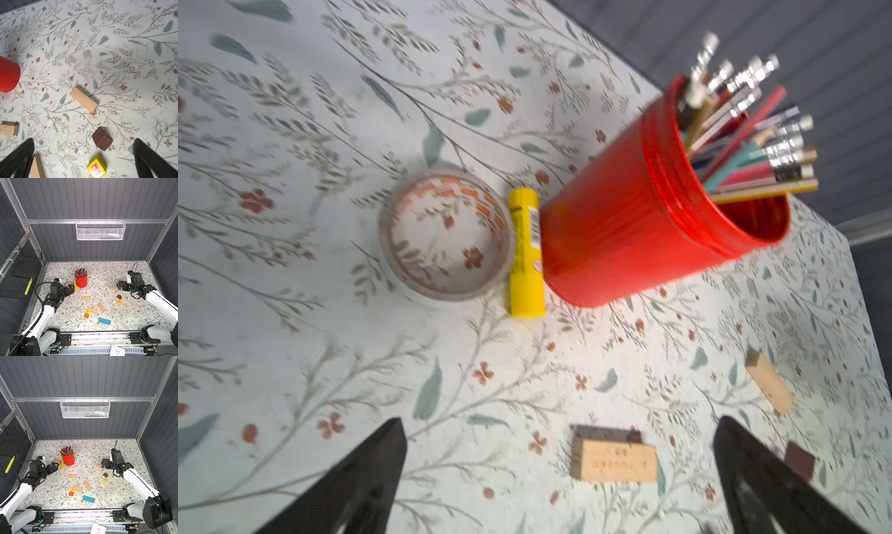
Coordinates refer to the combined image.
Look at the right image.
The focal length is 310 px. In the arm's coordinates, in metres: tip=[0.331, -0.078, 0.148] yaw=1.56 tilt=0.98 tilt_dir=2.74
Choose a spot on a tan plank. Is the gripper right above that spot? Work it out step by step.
Tan plank: at (613, 461)
Going straight down, the gripper lands at: (451, 421)
Offset right in the image ≈ 0.122 m
Offset up in the image ≈ -0.030 m
Image right, in the arm's axes = (cos(yaw), sin(yaw)) = (cos(1.56), sin(1.56)) = (0.011, 1.000)
Image up, in the arm's axes = (-sin(yaw), cos(yaw)) = (-1.000, 0.011)
Move = offset right × image right + offset up × image up = 0.122 × (0.011, 1.000) + (-0.030) × (-1.000, 0.011) = (0.031, 0.122) m
Target = tip + move = (0.331, -0.078) + (0.031, 0.122) = (0.362, 0.044) m
Length of the move = √(0.031² + 0.122²) = 0.126 m
Lined up (within 0.02 m)? 0.126 ≥ 0.02, so no
